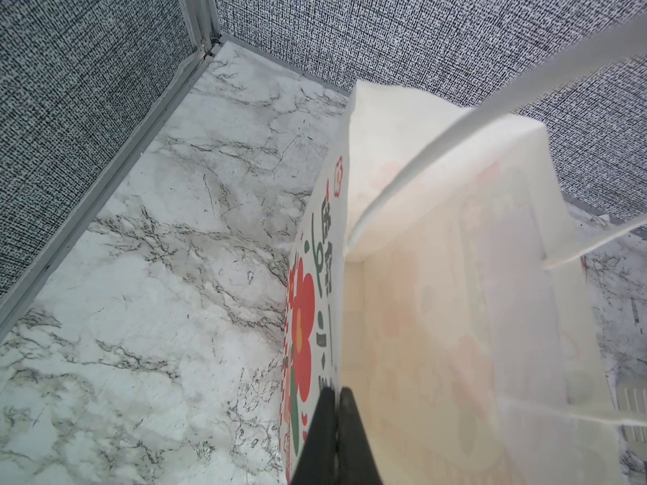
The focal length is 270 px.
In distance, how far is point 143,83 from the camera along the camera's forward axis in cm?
44.9

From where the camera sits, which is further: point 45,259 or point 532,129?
point 45,259

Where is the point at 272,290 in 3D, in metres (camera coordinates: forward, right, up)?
(0.362, -0.066, -0.060)

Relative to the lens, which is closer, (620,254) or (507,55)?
(507,55)

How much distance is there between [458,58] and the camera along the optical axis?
41.5 centimetres

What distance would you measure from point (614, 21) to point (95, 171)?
2.354ft

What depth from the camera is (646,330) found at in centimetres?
42.7

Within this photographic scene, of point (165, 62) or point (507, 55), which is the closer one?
point (507, 55)

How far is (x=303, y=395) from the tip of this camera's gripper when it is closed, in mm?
46

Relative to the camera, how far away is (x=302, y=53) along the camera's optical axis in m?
0.492

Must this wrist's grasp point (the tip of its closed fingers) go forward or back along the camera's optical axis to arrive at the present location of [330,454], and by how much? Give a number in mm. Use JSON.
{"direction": "back", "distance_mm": 28}

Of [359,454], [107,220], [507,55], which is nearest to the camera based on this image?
[359,454]

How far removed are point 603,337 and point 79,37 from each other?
830mm

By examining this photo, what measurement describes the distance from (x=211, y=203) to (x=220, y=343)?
177 millimetres

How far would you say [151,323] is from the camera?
0.330 metres

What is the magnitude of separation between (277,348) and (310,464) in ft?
0.964

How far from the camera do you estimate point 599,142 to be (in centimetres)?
43.2

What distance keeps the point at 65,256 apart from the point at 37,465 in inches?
8.35

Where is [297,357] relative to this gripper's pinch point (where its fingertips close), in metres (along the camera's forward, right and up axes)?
(0.073, -0.018, -0.014)

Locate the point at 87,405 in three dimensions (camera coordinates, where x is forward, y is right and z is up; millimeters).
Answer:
(297, -252, -163)

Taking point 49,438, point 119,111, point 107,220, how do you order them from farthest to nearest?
1. point 119,111
2. point 107,220
3. point 49,438

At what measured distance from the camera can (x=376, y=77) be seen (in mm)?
481

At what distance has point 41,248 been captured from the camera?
0.385 metres

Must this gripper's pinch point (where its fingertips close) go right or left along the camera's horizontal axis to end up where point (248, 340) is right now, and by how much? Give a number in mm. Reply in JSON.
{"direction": "left", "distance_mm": 95}

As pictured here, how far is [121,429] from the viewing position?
0.294 metres

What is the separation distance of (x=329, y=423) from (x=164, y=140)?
447mm

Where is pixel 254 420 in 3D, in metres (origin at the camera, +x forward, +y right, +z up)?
(0.312, -0.079, -0.193)
